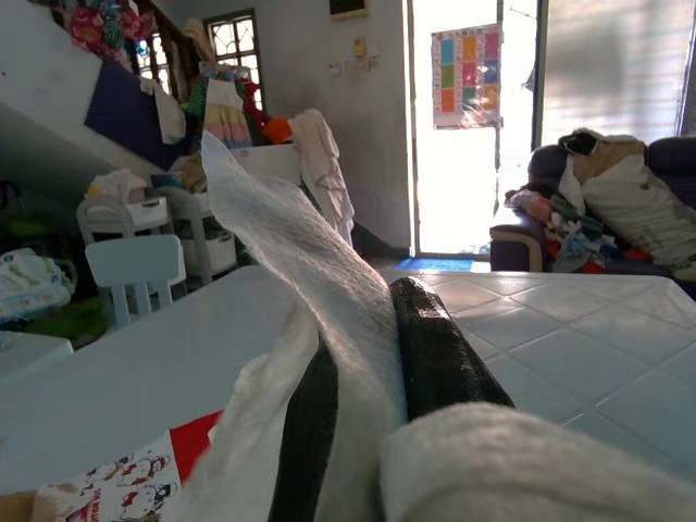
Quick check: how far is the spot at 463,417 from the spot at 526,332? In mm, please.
The distance is about 494 millimetres.
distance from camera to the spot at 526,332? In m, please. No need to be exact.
0.52 metres, roughly.
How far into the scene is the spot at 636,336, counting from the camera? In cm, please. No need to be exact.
Looks like 48 centimetres.
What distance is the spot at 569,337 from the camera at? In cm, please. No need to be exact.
Close to 49 centimetres.
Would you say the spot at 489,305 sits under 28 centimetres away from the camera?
Nope.
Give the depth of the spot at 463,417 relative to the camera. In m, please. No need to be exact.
It's 0.06 metres away.
